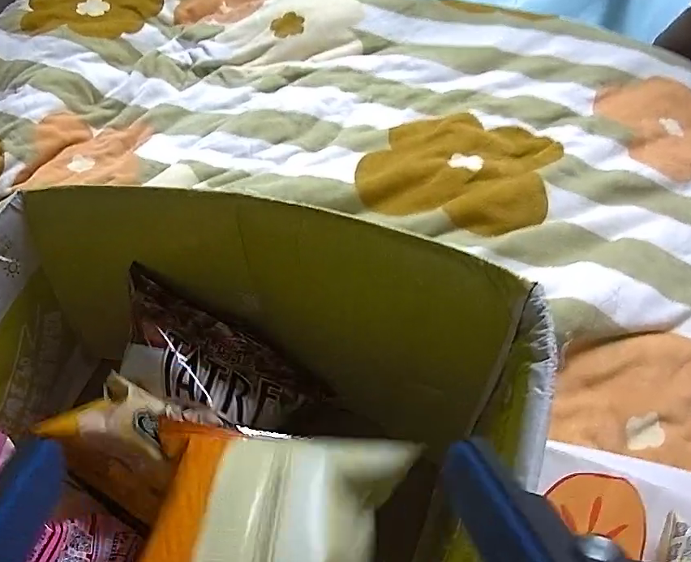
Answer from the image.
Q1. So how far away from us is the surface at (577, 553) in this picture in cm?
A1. 7.1

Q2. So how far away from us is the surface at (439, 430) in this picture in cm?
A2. 21.8

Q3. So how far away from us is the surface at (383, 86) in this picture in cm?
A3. 74.2

